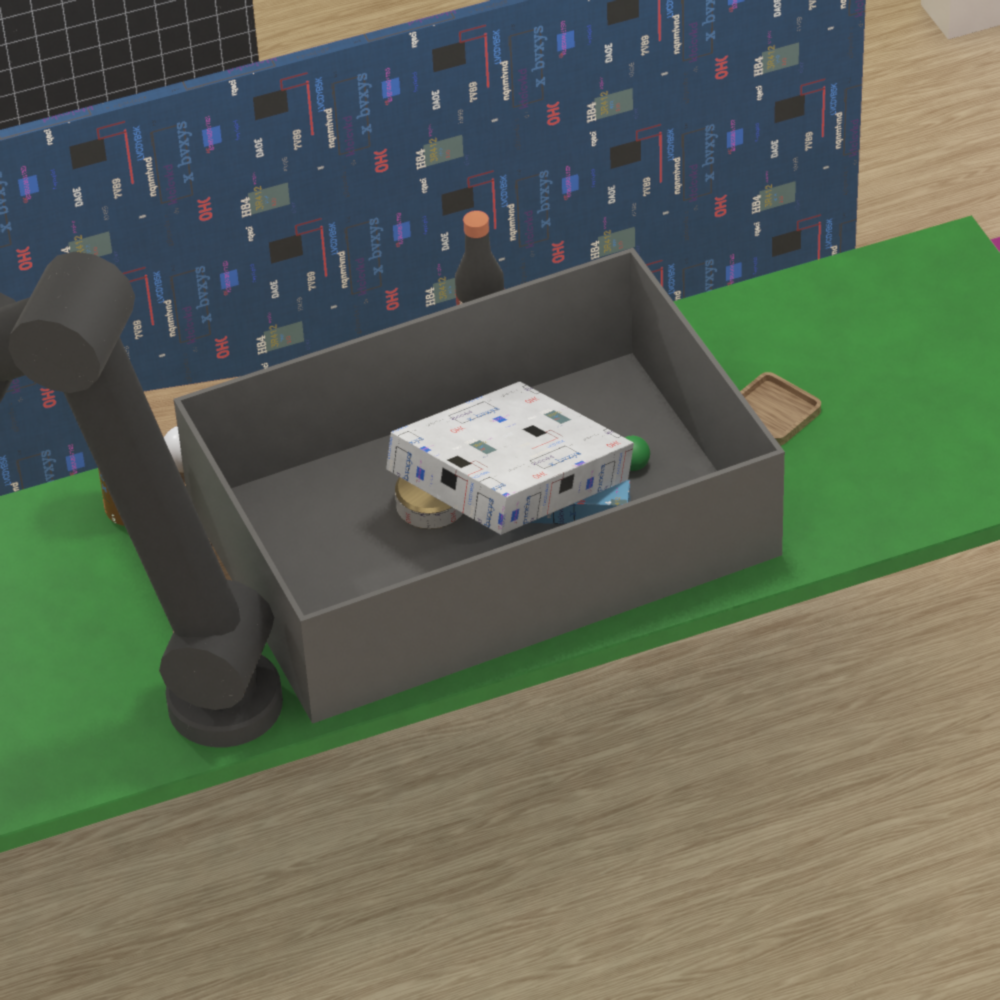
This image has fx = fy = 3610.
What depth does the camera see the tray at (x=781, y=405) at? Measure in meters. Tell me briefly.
4.44 meters.
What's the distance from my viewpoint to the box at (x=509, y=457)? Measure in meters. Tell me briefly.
4.21 meters from the camera.
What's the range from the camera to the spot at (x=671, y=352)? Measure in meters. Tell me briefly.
Around 4.38 meters.
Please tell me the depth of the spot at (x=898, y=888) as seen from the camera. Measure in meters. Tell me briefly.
Approximately 5.06 meters.
